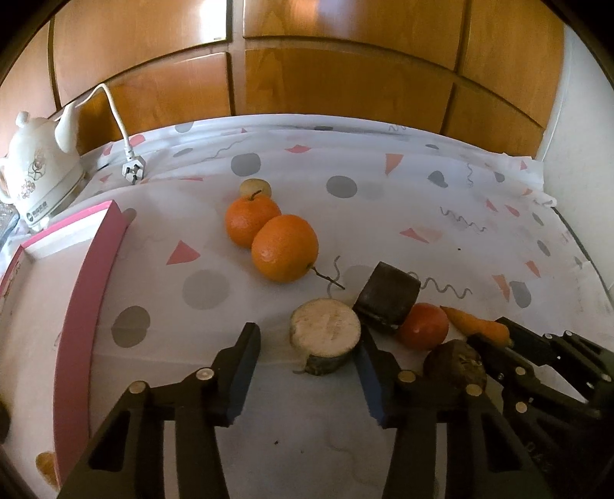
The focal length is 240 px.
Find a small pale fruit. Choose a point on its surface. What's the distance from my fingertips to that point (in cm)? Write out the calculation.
Where the fingertips would meet: pixel (304, 329), depth ≈ 13.1 cm
Small pale fruit: pixel (248, 186), depth ≈ 18.1 cm
Forward = object depth − fingertip depth = 18.1 − 13.1 = 5.0 cm
Right of the fingertips ≈ -4.6 cm
Down from the fingertips ≈ -10.1 cm
Straight-line distance = √(forward² + right² + down²) = √(5.0² + (-4.6)² + (-10.1)²) = 12.2 cm
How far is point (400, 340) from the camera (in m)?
0.12
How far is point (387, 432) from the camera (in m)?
0.09
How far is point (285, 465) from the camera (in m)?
0.08
